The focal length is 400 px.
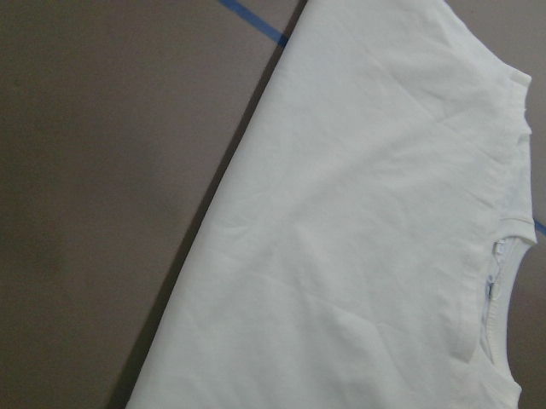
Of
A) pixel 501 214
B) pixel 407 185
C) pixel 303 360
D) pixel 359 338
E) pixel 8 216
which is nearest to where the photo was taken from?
pixel 8 216

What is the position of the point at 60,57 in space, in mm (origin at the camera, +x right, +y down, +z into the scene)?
(-127, -90, 237)

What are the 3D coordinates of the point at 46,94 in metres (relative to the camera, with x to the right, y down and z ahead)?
(-0.133, -0.066, 0.232)

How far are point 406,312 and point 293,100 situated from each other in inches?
8.11

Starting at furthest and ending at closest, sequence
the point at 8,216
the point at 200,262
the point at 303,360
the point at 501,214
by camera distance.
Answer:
the point at 501,214
the point at 303,360
the point at 200,262
the point at 8,216

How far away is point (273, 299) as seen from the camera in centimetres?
28.6

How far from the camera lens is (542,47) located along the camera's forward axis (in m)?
0.506

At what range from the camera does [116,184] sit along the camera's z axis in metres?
0.245

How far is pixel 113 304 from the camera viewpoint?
238 mm

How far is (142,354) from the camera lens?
0.244m

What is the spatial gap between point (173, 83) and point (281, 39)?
10.0 cm

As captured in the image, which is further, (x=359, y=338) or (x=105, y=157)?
(x=359, y=338)

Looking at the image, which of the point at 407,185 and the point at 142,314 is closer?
the point at 142,314

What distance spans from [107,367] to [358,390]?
0.615 feet

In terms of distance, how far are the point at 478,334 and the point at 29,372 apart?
0.379 metres

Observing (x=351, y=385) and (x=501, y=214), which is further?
(x=501, y=214)

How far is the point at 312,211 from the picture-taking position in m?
0.311

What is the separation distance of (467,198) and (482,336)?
13.9 cm

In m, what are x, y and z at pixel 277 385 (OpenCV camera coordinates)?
(0.003, 0.125, 0.276)

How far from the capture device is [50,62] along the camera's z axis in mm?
234

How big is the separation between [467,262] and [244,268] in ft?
0.780

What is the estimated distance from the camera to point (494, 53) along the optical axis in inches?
17.78

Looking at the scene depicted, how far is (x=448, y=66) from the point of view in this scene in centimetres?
40.8
